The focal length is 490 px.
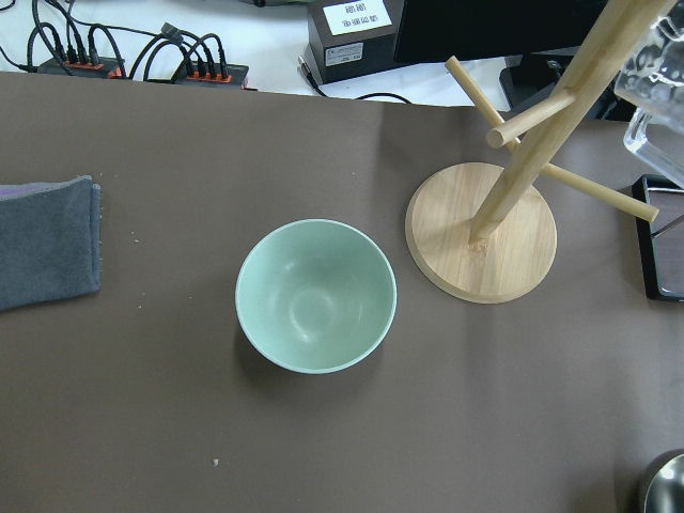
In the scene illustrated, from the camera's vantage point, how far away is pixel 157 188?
19.89 inches

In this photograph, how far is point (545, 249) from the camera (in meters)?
0.48

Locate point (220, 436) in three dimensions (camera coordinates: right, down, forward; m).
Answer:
(-0.104, 0.155, 0.421)

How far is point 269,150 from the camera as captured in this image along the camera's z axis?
0.53 m

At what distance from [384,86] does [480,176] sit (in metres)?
0.25

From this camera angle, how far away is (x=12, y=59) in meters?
0.68

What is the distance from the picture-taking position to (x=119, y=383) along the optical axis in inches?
17.10

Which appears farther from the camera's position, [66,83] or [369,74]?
[369,74]

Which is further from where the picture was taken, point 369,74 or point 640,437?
point 369,74

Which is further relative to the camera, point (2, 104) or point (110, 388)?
point (2, 104)

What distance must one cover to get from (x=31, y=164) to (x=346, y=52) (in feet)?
1.28

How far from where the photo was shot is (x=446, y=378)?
44.5 cm

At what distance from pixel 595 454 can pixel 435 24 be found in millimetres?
428

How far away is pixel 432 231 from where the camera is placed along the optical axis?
48.5 centimetres

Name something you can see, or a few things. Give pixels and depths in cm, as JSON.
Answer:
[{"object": "pale green bowl", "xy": [315, 296], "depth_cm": 45.6}, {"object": "wooden rack", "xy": [483, 229], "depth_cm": 46.4}]

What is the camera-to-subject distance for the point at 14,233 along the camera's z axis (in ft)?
1.55

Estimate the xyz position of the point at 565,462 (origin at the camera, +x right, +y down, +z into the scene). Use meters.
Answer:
(0.190, 0.178, 0.422)
